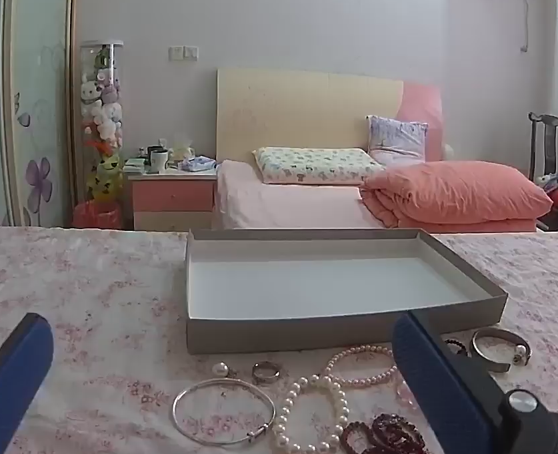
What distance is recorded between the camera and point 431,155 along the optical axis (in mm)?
2580

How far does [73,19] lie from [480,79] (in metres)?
2.789

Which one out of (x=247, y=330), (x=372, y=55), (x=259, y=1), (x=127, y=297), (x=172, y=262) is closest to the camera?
(x=247, y=330)

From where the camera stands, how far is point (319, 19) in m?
2.290

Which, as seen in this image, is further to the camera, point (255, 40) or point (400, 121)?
point (400, 121)

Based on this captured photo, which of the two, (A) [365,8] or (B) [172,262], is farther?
(A) [365,8]

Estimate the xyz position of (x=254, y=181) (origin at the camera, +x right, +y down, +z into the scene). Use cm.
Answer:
(-12.2, -22.8, 203.9)

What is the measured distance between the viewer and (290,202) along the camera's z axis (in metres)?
1.780

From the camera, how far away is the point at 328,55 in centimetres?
237.7

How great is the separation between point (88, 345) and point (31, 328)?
10.31 inches

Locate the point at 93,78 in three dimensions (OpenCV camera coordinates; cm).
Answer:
(-99.4, -80.7, 196.0)

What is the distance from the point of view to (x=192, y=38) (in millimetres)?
2186

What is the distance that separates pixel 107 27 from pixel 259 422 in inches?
95.48

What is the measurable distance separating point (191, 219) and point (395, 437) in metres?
2.003

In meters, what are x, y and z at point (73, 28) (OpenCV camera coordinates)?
(-1.194, -1.180, 2.004)

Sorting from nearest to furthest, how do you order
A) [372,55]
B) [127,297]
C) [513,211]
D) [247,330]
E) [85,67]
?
[247,330], [127,297], [513,211], [85,67], [372,55]

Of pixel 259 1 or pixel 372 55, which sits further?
pixel 372 55

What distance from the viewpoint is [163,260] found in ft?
1.616

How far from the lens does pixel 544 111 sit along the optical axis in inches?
111.30

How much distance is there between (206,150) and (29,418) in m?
2.295

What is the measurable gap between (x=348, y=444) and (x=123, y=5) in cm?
248.1

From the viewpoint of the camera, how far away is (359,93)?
7.947 feet

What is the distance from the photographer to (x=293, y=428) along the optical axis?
0.261 meters
